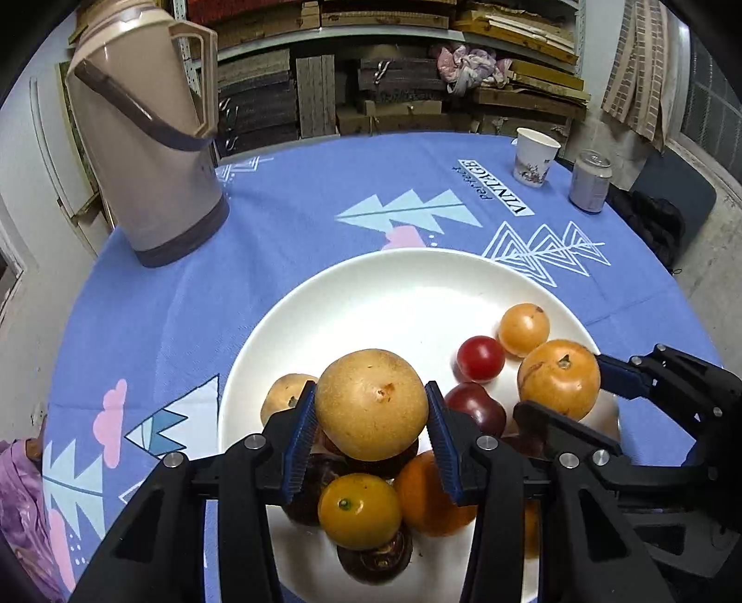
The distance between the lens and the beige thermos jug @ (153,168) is 20.4 centimetres.
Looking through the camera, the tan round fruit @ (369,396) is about 9.5 centimetres away.
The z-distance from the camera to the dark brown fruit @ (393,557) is 10.3 centimetres.
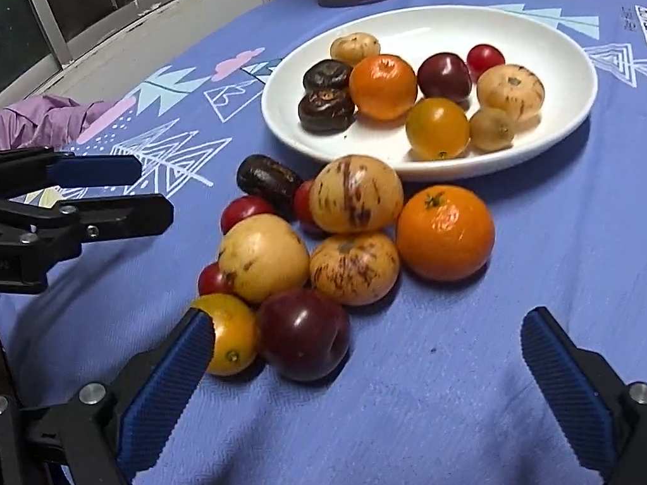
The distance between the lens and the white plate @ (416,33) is 36.4 centimetres.
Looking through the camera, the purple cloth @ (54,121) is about 69.4 centimetres away.
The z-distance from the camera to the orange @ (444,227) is 16.3 centimetres.
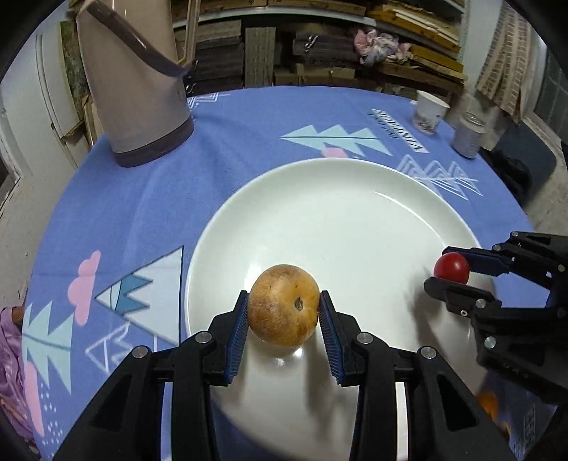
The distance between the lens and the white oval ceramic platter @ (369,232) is 19.0 centimetres.
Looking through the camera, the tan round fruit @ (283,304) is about 10.1 centimetres away.
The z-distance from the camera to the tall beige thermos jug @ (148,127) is 23.9 centimetres.
